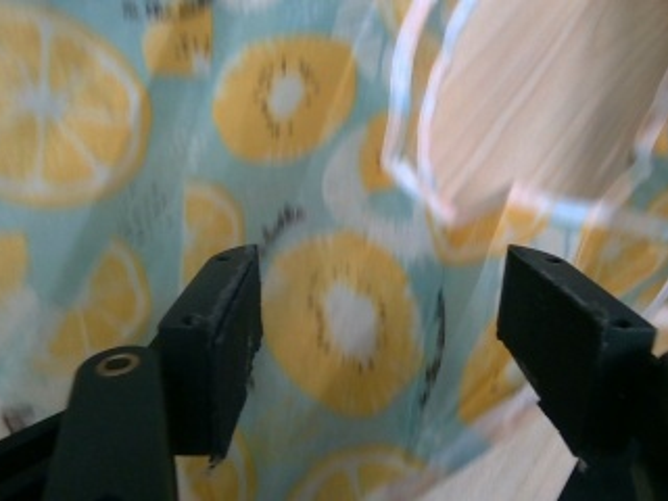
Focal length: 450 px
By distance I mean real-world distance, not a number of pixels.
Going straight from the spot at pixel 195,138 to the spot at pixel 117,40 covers 4.1 cm.
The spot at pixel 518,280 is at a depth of 9.4 cm.
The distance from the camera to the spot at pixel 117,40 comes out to 14.9 cm.
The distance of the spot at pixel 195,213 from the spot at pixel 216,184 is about 1.2 cm.
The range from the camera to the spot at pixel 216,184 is 14.9 cm.
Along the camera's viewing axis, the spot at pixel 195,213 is 14.5 cm out.
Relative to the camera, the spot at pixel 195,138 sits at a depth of 15.0 cm.
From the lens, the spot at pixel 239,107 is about 15.5 cm away.
